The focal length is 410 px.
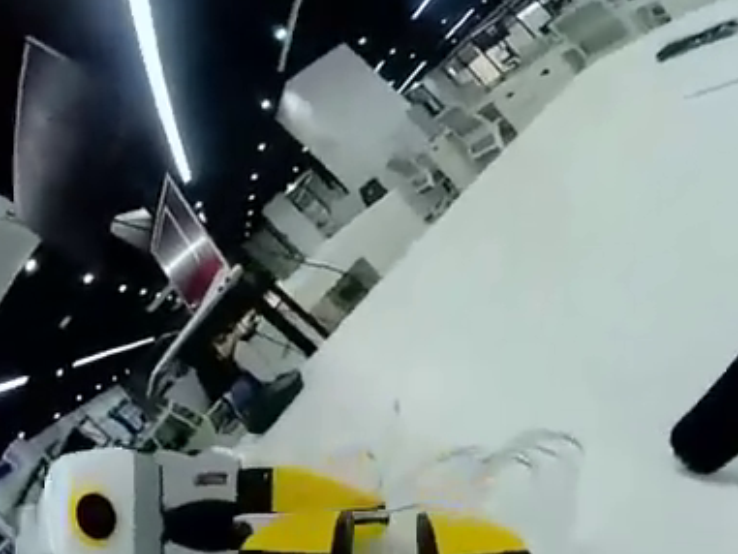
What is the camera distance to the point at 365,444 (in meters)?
0.256

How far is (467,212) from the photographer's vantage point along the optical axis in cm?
54.6

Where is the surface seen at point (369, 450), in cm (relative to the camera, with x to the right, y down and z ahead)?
(-0.1, 11.1, 24.6)

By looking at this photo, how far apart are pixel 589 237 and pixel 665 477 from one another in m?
0.182

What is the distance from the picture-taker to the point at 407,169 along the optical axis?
172.34 inches

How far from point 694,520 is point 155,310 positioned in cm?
632.4

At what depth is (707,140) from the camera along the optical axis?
0.197 m

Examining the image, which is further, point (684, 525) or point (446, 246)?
point (446, 246)

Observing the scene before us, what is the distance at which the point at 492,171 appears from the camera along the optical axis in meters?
0.631

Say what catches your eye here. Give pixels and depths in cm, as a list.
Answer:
- white desk (638,206): 21.6 cm
- earphones (510,454): 15.1 cm

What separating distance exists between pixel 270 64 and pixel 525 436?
4871 millimetres

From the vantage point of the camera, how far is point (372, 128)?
4.655m

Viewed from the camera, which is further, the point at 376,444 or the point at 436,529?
the point at 376,444

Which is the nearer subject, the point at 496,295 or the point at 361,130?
the point at 496,295

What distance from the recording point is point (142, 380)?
530.2 centimetres

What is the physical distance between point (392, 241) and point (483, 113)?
5.449 ft

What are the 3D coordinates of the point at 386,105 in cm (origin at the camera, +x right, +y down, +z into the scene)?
(19.6, -212.3, 473.5)

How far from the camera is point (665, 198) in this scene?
197 millimetres
